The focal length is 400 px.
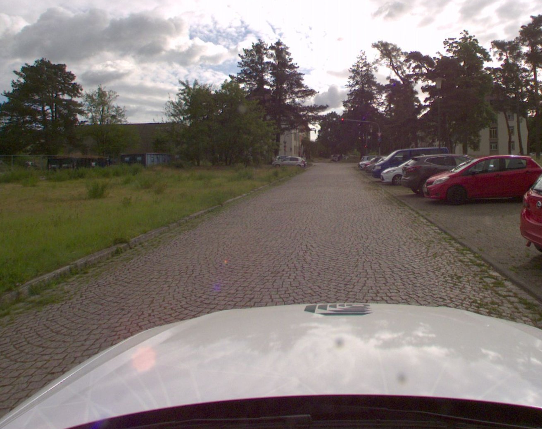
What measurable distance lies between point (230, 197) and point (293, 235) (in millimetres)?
7892

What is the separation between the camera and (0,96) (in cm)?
6883

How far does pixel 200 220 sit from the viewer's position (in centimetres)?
1083

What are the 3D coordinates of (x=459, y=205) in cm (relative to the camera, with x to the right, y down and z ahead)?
(576, -22, 1154)

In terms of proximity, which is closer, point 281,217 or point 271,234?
point 271,234

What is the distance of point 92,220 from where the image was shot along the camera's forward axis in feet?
33.5

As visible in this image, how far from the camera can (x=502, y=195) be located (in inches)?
454

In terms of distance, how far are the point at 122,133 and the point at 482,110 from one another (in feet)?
207

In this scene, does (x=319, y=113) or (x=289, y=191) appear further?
(x=319, y=113)

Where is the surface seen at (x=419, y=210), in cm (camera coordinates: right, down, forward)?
(424, -9, 1095)

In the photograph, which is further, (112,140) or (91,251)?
(112,140)

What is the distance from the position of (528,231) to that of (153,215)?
8176 mm

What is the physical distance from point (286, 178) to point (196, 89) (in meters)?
20.4

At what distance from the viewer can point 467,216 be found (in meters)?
9.59

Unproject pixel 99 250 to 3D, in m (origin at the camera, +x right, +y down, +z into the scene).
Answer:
(-2.80, 0.54, 7.46)

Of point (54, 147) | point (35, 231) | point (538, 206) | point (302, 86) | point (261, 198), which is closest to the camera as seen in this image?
point (538, 206)

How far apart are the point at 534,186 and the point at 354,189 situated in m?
12.6

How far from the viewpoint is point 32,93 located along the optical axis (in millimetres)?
70467

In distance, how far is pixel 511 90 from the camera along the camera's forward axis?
2775 inches

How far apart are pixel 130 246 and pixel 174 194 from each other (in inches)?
396

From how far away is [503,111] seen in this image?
226 ft

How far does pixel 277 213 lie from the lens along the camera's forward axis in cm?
1114

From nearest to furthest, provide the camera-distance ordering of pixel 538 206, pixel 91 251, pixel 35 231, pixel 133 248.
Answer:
1. pixel 538 206
2. pixel 91 251
3. pixel 133 248
4. pixel 35 231
